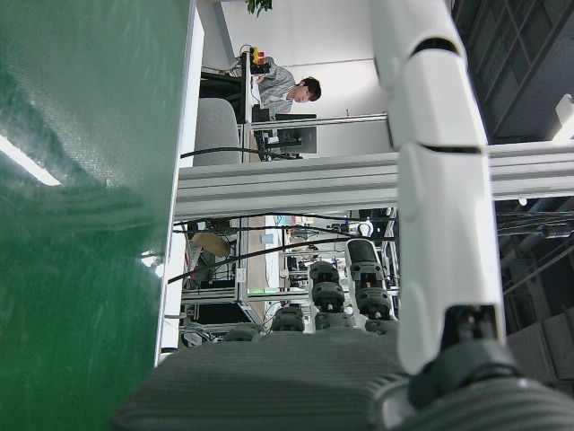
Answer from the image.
distance from camera to the spot at pixel <61, 356>?
=> 17.3 cm.
Which sits closer to the camera, the spot at pixel <304, 350> or the spot at pixel <160, 31>, in this frame?
=> The spot at pixel <304, 350>.
Which one is more distant from the lens: the spot at pixel <461, 381> or the spot at pixel <517, 180>?
=> The spot at pixel <517, 180>.
